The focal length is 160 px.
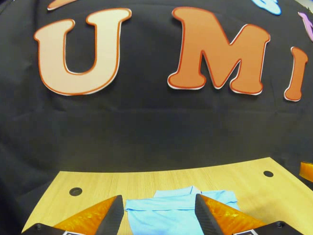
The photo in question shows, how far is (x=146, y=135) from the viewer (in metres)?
0.504

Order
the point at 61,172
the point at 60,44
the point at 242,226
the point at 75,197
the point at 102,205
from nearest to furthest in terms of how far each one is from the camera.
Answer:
the point at 242,226 < the point at 102,205 < the point at 60,44 < the point at 75,197 < the point at 61,172

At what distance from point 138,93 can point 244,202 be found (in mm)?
563

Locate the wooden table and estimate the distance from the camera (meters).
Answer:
[274, 194], 0.406 meters

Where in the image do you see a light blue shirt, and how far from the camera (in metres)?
[166, 221], 0.361 metres

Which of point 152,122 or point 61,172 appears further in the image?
point 61,172

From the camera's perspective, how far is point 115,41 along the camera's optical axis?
1.210 ft

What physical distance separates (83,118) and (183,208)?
0.470m

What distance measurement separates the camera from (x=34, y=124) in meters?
0.437

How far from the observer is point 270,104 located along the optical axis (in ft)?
1.594

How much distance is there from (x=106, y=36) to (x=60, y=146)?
1.492ft

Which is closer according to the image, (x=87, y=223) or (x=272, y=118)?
(x=87, y=223)

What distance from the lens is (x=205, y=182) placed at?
558mm

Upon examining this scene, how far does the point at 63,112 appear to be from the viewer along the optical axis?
44.1 centimetres

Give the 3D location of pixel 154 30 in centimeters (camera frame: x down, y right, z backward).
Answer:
(-28.0, -0.6, -36.7)

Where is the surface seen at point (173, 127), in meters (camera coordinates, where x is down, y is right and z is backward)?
(0.035, 0.057, -0.500)

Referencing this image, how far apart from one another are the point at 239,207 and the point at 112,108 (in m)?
0.579

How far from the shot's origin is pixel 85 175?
60.8cm

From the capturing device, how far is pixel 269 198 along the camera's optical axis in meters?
0.396
